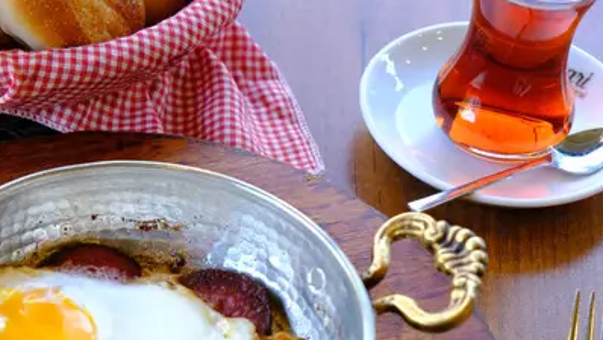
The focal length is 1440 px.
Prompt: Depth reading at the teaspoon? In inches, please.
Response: approx. 25 in

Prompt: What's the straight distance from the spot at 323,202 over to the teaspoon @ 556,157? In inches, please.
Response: approx. 4 in

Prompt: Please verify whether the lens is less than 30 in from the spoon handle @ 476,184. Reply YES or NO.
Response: YES

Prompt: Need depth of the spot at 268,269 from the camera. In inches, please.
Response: approx. 22 in

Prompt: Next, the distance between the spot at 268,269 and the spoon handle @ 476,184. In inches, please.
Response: approx. 5 in

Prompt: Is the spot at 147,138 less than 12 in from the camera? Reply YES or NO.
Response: NO

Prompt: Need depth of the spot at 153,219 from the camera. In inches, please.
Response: approx. 23 in

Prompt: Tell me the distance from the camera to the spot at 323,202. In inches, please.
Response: approx. 24 in

